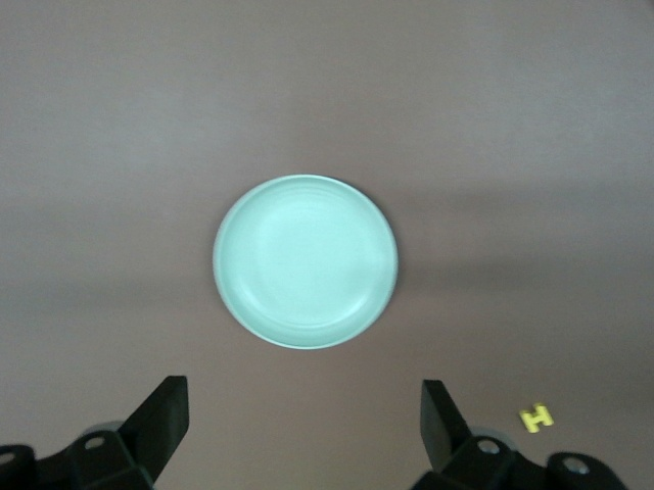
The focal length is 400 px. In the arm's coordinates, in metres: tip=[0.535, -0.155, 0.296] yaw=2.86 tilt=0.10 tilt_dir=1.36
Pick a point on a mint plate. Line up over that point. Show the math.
Mint plate: pixel (306, 261)
Where the gripper would land: (319, 255)
Error right in the image: about -0.015 m
Error up in the image: about -0.008 m
Image right, in the arm's axes = (cos(yaw), sin(yaw)) = (cos(2.86), sin(2.86)) = (-0.961, 0.278)
Image up, in the arm's axes = (-sin(yaw), cos(yaw)) = (-0.278, -0.961)
Move = error right * image right + error up * image up = -0.015 * (-0.961, 0.278) + (-0.008) * (-0.278, -0.961) = (0.017, 0.004) m
Goal = tip + move = (0.535, -0.155) + (0.017, 0.004) = (0.552, -0.151) m
Distance to move = sqrt(0.017^2 + 0.004^2) = 0.017 m
Lined up already (within 0.02 m)? 0.017 < 0.02, so yes
